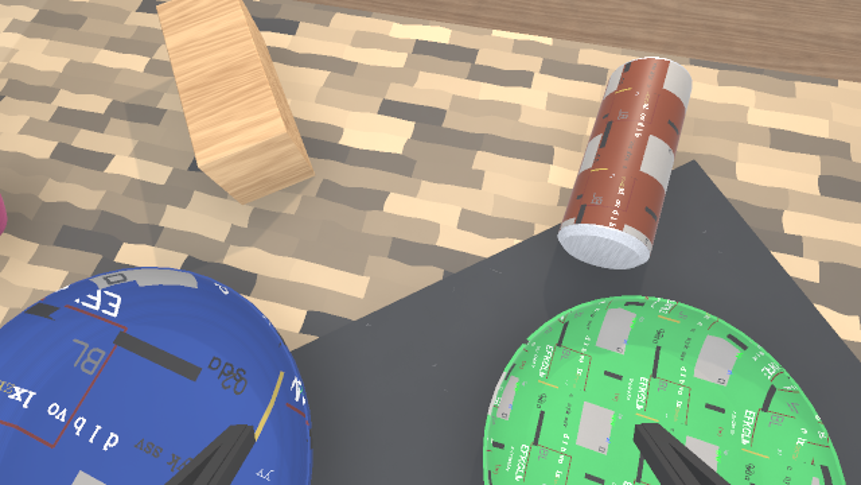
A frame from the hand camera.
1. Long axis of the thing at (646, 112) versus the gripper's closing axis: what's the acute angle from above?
67 degrees.
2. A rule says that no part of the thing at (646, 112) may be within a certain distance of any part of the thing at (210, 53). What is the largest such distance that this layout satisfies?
0.180 m.
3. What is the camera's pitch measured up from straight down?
20 degrees.
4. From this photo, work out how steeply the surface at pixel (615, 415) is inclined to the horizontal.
0 degrees.
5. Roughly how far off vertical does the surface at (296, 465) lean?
58 degrees.
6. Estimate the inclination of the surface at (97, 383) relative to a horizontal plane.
0 degrees.
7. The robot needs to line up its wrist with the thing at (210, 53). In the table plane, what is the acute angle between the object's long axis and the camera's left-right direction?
67 degrees.
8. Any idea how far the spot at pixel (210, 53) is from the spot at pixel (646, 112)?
0.290 m.
